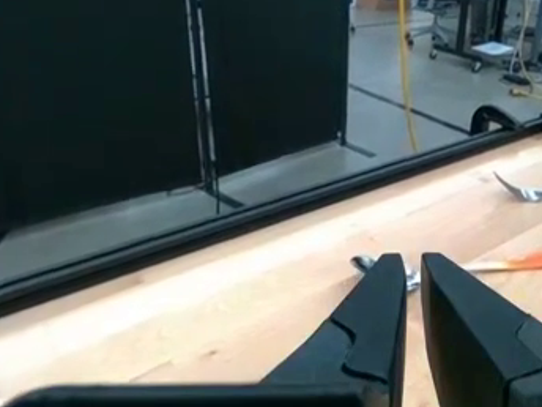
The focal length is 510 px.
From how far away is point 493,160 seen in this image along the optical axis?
64.8cm

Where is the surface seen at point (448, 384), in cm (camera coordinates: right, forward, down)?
(3.0, 8.2, 3.0)

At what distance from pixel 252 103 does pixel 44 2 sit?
0.92 meters

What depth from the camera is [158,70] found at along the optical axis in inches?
85.67

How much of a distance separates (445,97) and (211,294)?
3.54 metres

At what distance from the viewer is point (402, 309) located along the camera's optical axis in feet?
0.27

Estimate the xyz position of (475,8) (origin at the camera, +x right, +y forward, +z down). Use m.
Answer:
(1.896, 4.433, -1.818)

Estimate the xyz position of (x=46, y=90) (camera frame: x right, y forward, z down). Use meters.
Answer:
(-0.815, 2.038, -0.422)

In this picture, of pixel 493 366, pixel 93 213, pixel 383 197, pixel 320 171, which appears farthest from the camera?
pixel 320 171

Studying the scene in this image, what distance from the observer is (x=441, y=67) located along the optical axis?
4.31 meters

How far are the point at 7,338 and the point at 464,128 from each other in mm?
3075

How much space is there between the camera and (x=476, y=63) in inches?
171.91

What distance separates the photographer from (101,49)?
2.05 meters

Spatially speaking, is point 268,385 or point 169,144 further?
point 169,144

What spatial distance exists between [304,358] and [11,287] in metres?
0.42

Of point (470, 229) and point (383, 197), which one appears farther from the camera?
point (383, 197)

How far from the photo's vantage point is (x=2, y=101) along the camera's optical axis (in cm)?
199.6

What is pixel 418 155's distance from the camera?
632 mm

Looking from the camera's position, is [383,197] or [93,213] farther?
[93,213]

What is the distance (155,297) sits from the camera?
436mm

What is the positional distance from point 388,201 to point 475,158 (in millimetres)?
182

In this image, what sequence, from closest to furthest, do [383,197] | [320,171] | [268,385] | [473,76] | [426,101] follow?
[268,385]
[383,197]
[320,171]
[426,101]
[473,76]

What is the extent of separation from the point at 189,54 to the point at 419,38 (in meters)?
3.53
